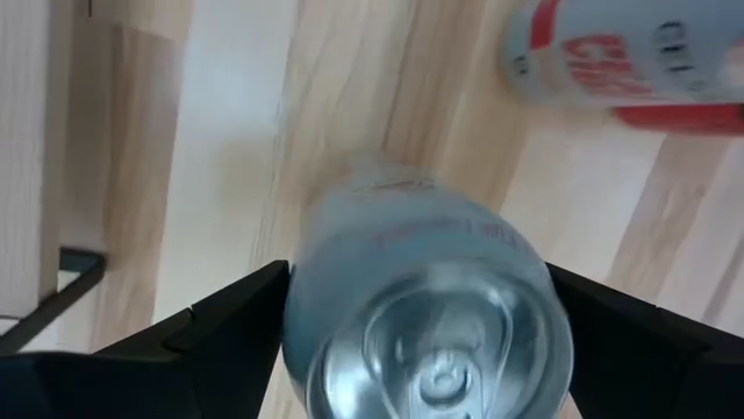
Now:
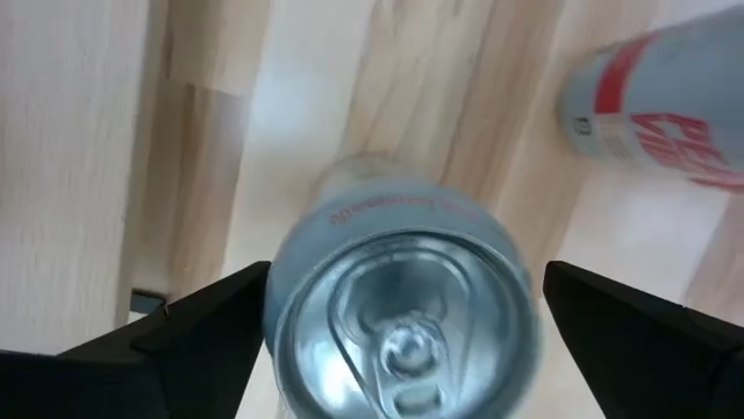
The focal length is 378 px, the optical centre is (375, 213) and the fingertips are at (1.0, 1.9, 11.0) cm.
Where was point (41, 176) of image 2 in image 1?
out of view
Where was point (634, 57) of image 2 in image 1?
out of view
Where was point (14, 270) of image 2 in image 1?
out of view
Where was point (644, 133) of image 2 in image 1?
[574, 60]
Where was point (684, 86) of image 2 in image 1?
[604, 6]
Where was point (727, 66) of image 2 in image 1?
out of view
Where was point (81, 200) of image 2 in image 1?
out of view
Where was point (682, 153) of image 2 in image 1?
[607, 75]
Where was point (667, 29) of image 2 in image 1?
out of view
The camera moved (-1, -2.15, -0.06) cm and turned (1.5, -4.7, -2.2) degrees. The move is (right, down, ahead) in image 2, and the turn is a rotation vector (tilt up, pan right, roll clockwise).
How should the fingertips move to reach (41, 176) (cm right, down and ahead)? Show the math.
Match in image 1: out of view, so can't triangulate
Estimated depth ≈ 13.2 cm
Right of the camera ≈ -11.9 cm
Down from the camera ≈ -1.3 cm
From the fingertips = (right, down, depth) − fingertips = (-11.9, -1.3, 13.2) − (1.0, 1.9, 11.0) = (-12.9, -3.2, 2.2) cm
Between the fingers? no
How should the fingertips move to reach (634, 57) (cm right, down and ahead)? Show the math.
Match in image 1: out of view, so can't triangulate
Estimated depth ≈ 14.3 cm
Right of the camera = (x − centre x) × depth / focal length = (634 − 375) × 14.3 / 378 = 9.8 cm
Down from the camera = (y − centre y) × depth / focal length = (57 − 213) × 14.3 / 378 = -5.9 cm
From the fingertips = (right, down, depth) − fingertips = (9.8, -5.9, 14.3) − (1.0, 1.9, 11.0) = (8.8, -7.8, 3.3) cm
Between the fingers? no
